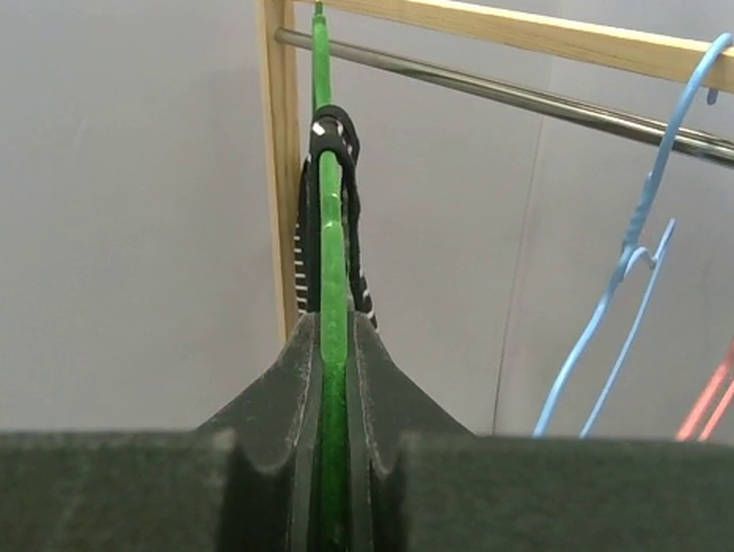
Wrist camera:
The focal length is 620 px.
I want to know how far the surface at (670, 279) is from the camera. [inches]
20.9 inches.
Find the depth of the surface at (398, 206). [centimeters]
61.1 centimeters.
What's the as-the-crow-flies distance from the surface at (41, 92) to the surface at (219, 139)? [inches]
5.3 inches.
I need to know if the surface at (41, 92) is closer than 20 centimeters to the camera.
No.
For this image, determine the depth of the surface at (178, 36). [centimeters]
44.5 centimeters.
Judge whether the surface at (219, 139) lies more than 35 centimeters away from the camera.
Yes.
